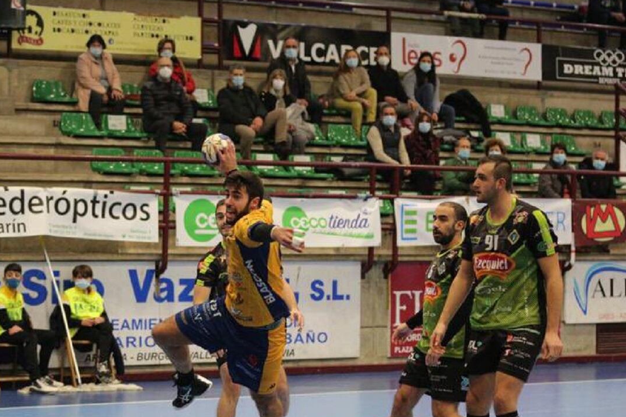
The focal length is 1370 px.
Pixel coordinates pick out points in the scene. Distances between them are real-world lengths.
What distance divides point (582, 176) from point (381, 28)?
676 centimetres

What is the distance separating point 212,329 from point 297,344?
10123 millimetres

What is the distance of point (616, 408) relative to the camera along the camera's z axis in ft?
50.6

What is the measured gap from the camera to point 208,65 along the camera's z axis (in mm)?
24112

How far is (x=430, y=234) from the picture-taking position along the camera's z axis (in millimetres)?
19961

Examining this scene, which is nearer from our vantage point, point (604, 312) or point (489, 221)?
point (489, 221)

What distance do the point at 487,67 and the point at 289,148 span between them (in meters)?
5.84

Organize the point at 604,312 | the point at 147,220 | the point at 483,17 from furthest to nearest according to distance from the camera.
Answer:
the point at 483,17 → the point at 604,312 → the point at 147,220

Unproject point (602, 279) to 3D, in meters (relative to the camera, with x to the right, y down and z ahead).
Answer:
(4.60, 1.13, 21.76)

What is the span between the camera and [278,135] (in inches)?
842

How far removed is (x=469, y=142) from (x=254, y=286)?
1306 centimetres

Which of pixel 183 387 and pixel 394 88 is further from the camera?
pixel 394 88

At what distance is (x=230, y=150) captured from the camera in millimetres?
9625

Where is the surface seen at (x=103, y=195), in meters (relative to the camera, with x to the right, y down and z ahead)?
(-2.72, -0.17, 17.76)

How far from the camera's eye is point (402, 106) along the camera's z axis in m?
22.9

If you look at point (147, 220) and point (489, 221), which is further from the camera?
point (147, 220)

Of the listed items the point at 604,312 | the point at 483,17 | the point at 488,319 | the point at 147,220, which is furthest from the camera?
the point at 483,17

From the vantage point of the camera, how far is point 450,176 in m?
21.4

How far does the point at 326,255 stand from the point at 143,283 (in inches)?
109

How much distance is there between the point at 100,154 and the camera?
20580 mm

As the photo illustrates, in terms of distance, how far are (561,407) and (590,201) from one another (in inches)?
253

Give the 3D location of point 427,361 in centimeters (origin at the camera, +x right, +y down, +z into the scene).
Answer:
(78, 104, 924)

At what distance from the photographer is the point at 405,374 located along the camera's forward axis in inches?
392
